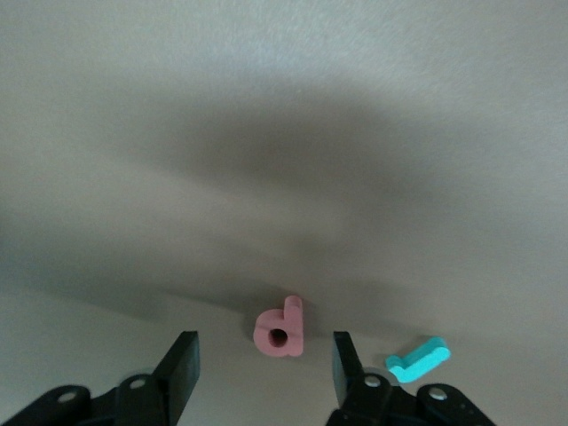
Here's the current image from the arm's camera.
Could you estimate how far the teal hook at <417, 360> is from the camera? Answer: 177 millimeters, roughly.
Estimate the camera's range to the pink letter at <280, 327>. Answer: About 172 millimeters from the camera.
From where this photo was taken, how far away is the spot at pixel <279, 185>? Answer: The depth is 151 millimeters.
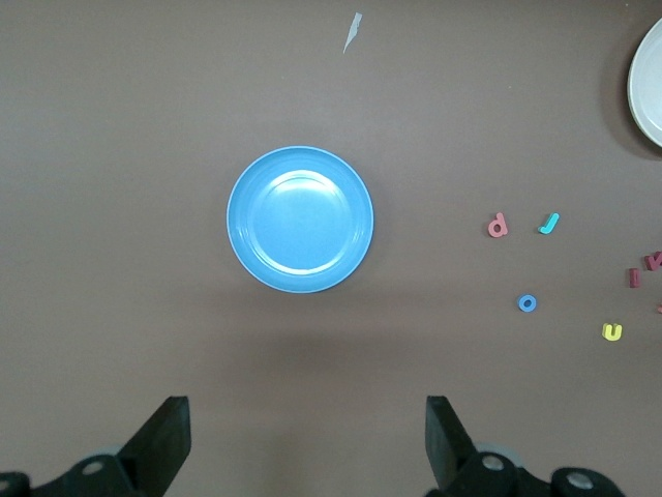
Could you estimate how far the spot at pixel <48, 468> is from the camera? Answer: 607 millimeters, roughly.
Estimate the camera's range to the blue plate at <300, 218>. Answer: About 555 millimeters from the camera.
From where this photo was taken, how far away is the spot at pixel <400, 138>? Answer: The depth is 547 millimeters.
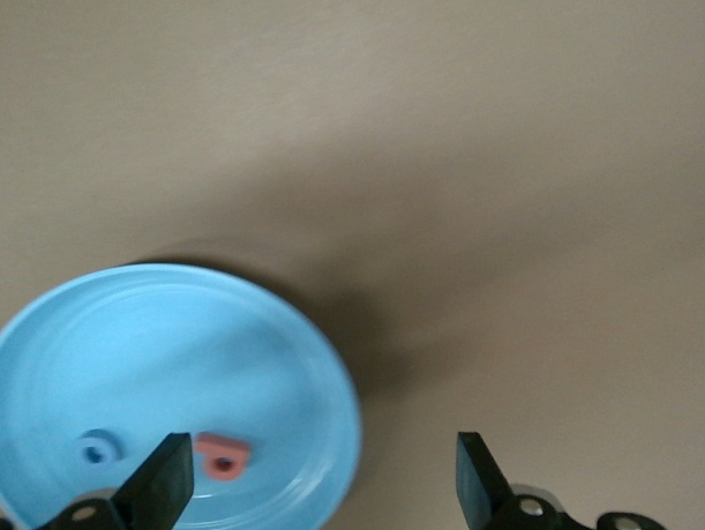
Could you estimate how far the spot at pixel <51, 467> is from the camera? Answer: 244 millimeters, roughly.
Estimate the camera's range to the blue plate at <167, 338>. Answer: About 240 millimeters from the camera.
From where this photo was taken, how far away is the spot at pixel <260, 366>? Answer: The depth is 247 millimeters.
